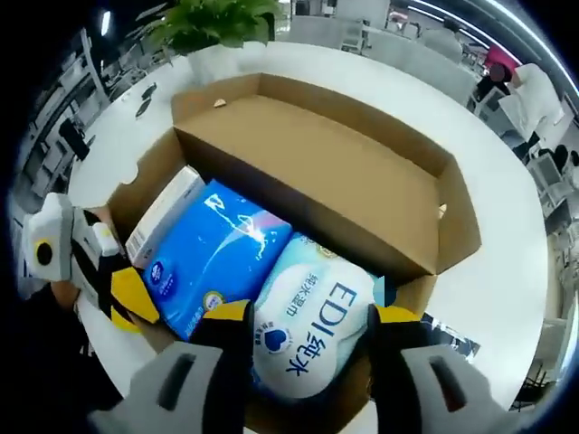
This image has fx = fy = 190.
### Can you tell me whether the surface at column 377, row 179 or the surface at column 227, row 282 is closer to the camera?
I'd say the surface at column 227, row 282.

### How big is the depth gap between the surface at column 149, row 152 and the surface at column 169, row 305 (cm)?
3.7 cm.

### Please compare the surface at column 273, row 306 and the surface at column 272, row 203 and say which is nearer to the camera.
Pretty sure it's the surface at column 273, row 306.

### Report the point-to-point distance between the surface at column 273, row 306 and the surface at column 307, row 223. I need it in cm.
Around 6.7 cm.

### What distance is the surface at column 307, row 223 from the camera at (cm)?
It's about 15.0 cm away.

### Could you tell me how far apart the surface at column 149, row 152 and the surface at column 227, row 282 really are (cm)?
Roughly 17.3 cm in a straight line.

